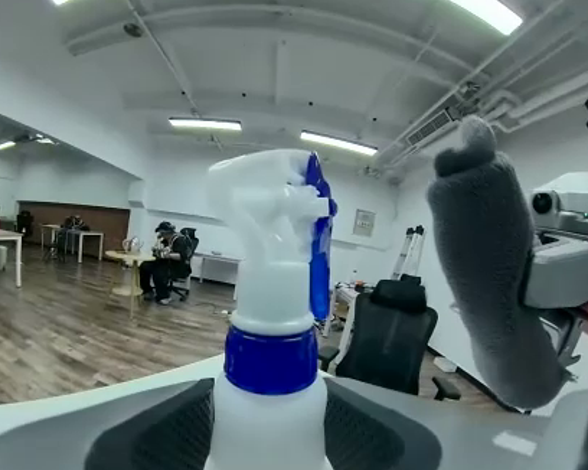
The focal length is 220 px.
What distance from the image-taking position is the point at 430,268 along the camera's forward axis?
124.40 inches

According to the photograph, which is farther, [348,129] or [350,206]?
[350,206]

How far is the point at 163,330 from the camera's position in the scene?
1845 millimetres

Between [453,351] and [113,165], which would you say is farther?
[113,165]

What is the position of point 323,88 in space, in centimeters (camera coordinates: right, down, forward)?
(44.8, -206.7, 289.0)

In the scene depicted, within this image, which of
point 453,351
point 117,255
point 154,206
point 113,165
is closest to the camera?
point 117,255

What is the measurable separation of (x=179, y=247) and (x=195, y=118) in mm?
1975

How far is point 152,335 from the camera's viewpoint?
168.2 cm

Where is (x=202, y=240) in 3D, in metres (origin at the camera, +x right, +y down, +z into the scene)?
(-1.895, 0.066, 4.293)

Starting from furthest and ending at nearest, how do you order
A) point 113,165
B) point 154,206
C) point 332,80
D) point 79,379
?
point 154,206 → point 113,165 → point 332,80 → point 79,379

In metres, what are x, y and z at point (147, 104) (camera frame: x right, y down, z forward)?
(-2.460, -2.430, 3.156)

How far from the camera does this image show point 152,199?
165.04 inches

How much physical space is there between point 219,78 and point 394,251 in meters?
4.289

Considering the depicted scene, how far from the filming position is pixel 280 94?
121.05 inches

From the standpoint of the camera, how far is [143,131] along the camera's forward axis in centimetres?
381.6

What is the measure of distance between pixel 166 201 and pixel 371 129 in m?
4.139

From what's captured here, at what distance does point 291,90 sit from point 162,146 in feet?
10.133

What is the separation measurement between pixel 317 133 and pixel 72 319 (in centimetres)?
381.8

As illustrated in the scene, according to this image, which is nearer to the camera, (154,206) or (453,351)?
(453,351)

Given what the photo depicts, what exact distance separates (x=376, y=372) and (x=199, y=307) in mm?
2523

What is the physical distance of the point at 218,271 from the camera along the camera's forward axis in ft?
14.235

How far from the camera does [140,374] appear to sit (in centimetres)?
111.1

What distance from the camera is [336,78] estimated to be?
2.664 m
